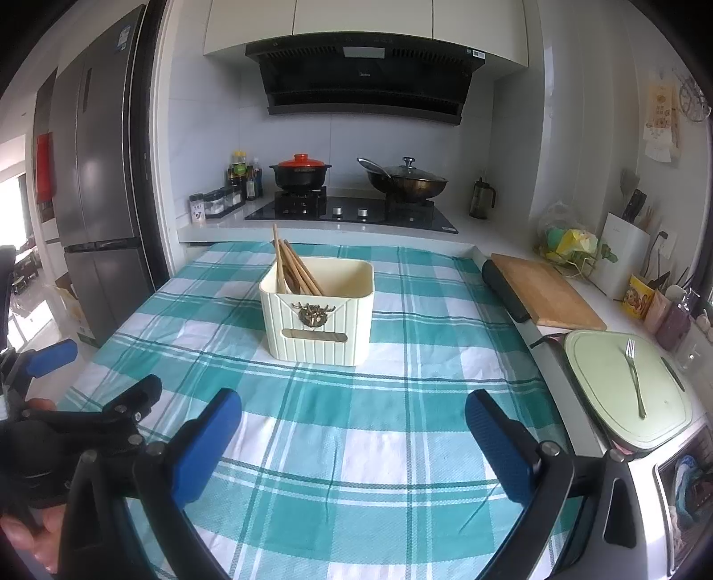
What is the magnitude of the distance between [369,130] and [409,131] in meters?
0.188

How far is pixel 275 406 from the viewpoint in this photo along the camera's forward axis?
35.0cm

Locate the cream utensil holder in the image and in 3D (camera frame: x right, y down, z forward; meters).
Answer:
[319, 312], at (-0.044, 0.005, 0.366)

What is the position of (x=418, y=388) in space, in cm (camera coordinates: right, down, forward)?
(9.8, 11.9, 38.9)

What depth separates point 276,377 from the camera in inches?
15.48

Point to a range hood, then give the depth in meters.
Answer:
(363, 75), 0.825 meters

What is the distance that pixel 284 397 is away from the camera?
36.3cm

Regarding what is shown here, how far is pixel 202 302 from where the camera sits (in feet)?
1.797

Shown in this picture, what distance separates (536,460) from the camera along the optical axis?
2.54 inches

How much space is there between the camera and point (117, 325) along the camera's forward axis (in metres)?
1.066

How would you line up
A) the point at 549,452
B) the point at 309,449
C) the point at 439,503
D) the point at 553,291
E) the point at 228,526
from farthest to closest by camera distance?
1. the point at 553,291
2. the point at 309,449
3. the point at 439,503
4. the point at 228,526
5. the point at 549,452

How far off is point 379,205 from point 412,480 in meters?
1.051

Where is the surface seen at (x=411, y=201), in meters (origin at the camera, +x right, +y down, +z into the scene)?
(0.225, -0.405, 0.963)

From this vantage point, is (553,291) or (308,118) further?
(308,118)

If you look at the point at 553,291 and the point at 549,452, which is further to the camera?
the point at 553,291

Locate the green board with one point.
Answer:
[601,401]

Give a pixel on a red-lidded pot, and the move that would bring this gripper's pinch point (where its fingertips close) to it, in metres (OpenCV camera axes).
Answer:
(301,171), offset (-0.194, -0.550, 0.798)

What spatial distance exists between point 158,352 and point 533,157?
1.207 m

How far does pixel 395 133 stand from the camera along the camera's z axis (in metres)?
1.095

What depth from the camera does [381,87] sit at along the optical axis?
0.869m

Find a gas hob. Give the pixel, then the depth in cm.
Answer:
(351, 213), 96.4 cm

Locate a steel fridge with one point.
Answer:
(96, 178)

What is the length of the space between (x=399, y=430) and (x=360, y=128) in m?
1.269
